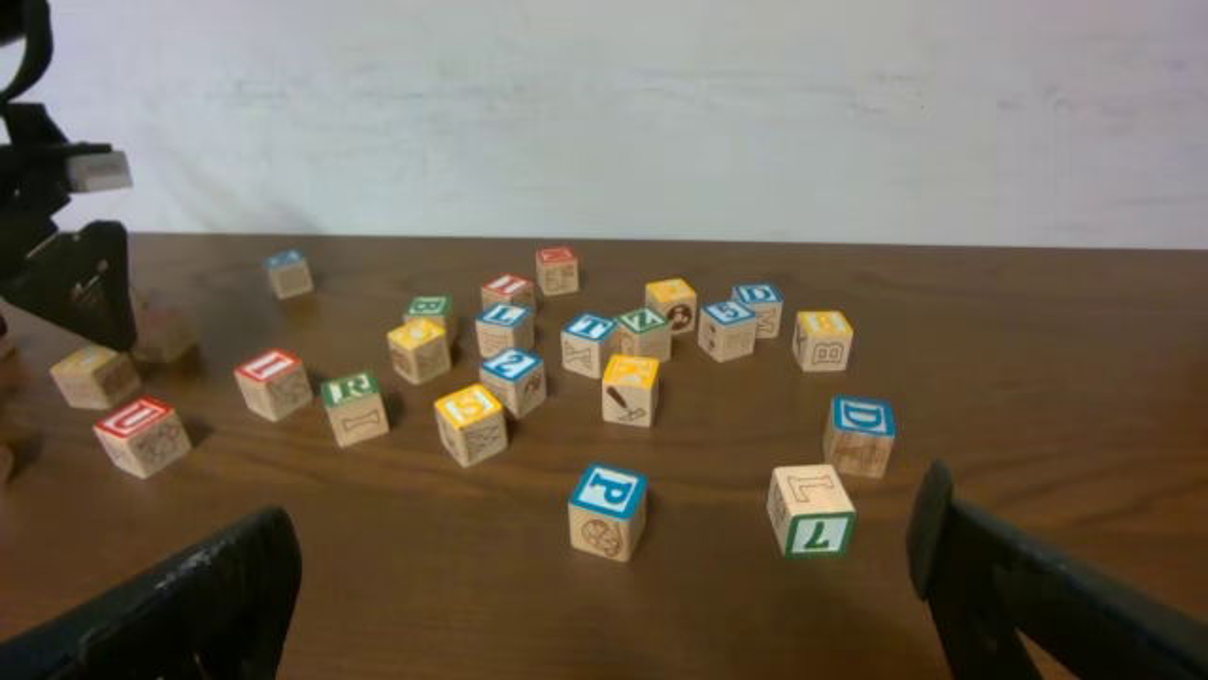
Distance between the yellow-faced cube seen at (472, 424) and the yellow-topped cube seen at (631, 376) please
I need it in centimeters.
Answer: 9.7cm
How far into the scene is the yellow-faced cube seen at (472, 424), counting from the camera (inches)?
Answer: 13.3in
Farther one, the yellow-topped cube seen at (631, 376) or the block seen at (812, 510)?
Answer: the yellow-topped cube
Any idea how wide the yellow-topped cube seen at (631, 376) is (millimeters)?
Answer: 33mm
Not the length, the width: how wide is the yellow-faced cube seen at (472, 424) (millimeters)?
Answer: 40mm
